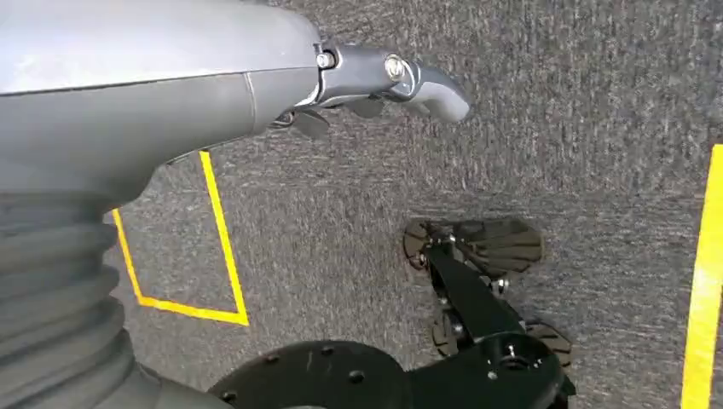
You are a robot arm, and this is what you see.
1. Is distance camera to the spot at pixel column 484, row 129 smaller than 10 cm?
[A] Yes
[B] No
B
